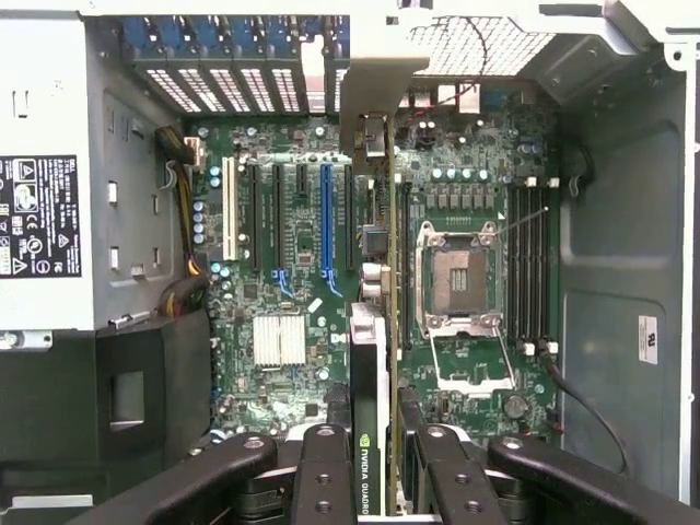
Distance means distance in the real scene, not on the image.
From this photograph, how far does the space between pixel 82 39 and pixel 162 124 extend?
3.91 inches

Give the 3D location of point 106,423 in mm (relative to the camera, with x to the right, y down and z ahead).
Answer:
(-134, 86, 235)

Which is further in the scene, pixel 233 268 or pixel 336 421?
pixel 233 268

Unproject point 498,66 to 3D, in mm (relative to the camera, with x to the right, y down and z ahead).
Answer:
(112, -152, 322)

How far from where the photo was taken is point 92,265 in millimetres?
228

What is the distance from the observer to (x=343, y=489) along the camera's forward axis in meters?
0.08

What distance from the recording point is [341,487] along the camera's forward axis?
8.1 centimetres

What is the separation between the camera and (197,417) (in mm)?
319

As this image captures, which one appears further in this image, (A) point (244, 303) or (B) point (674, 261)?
(A) point (244, 303)

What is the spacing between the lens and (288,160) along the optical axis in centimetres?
37.1

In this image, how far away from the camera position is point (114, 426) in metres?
0.24

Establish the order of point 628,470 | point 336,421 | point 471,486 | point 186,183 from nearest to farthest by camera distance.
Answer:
point 471,486 < point 336,421 < point 628,470 < point 186,183

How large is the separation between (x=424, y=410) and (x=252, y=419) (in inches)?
5.96

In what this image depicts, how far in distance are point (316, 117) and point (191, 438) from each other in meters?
0.28

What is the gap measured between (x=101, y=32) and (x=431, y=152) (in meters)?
0.25

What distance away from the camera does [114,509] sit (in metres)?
0.07

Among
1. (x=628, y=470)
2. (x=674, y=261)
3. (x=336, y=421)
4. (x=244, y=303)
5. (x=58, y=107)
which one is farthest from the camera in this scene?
(x=244, y=303)

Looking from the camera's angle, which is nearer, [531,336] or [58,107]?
[58,107]

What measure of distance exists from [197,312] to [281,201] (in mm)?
114

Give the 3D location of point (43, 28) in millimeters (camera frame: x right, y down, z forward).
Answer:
(-159, -125, 222)

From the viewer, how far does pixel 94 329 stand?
0.751 ft

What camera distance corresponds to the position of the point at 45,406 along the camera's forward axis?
227 mm

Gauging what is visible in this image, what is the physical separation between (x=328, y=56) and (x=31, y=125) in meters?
0.17
